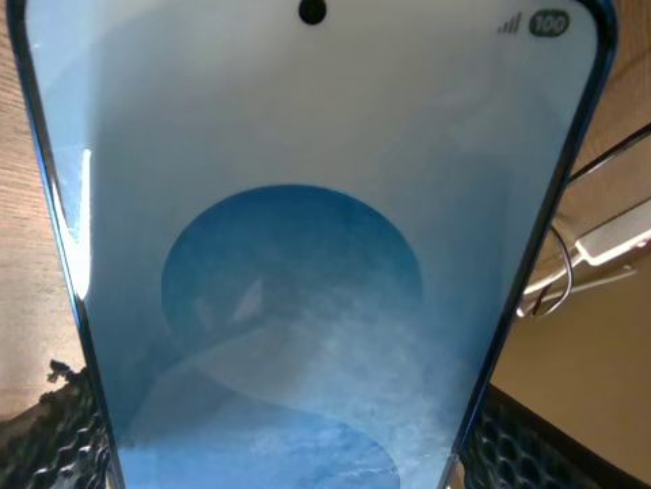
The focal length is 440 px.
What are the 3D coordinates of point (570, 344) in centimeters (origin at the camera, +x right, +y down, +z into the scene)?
(42.1, 17.3, 78.9)

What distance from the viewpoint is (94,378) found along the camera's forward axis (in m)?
0.08

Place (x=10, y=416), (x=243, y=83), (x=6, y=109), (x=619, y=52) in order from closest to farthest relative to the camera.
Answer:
(x=243, y=83)
(x=6, y=109)
(x=619, y=52)
(x=10, y=416)

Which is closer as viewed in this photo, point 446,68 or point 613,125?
point 446,68

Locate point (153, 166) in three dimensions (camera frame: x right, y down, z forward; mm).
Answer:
(-26, -12, 63)

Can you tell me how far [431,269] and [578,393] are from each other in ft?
2.77

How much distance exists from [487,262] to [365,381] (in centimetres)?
3.1

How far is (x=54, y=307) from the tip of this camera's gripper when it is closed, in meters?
0.15

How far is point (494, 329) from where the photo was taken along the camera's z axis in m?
0.08

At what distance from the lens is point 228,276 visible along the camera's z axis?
0.07 m

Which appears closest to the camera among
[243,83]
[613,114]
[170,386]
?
[243,83]

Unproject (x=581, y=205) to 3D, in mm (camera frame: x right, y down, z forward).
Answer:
(204, -31, 367)

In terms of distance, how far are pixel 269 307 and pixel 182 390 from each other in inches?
0.99

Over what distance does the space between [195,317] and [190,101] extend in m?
0.04

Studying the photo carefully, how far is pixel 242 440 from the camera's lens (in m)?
0.09

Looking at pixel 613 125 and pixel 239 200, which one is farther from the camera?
pixel 613 125

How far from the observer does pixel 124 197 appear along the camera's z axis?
65 mm

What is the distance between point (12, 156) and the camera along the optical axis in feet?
0.38

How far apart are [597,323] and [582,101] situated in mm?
847

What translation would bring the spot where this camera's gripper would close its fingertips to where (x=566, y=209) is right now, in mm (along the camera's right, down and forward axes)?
(198, -61, 267)

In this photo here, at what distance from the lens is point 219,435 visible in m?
0.09

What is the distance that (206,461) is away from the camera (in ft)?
0.29

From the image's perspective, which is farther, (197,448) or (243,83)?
(197,448)

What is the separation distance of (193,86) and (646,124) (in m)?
0.30

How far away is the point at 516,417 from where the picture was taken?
82 mm

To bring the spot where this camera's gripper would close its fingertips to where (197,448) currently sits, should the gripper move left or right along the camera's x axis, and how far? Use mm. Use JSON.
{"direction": "left", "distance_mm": 18}

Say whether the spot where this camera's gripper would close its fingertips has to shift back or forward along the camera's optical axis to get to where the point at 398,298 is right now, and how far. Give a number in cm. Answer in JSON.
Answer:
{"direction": "back", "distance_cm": 1.9}
